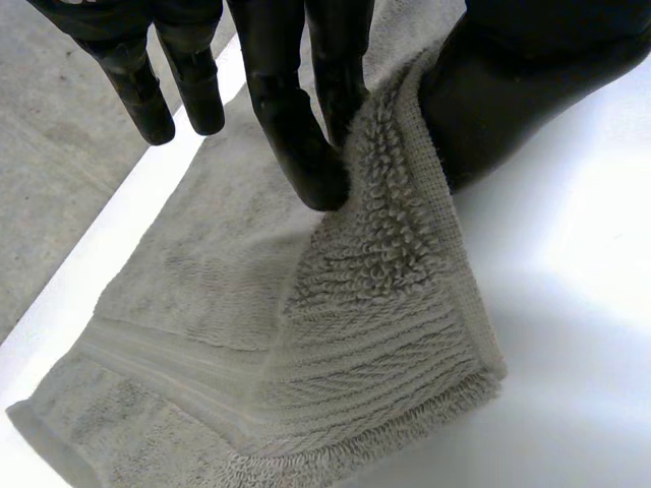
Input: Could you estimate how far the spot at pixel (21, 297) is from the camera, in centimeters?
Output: 55.7 centimeters
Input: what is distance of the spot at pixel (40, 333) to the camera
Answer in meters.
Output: 0.479 meters
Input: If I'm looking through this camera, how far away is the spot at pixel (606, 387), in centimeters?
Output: 14.9 centimeters
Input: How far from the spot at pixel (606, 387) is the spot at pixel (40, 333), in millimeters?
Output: 562 millimeters
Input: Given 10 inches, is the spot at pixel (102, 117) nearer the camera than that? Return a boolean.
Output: False
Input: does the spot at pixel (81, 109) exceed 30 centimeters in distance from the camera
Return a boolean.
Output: True
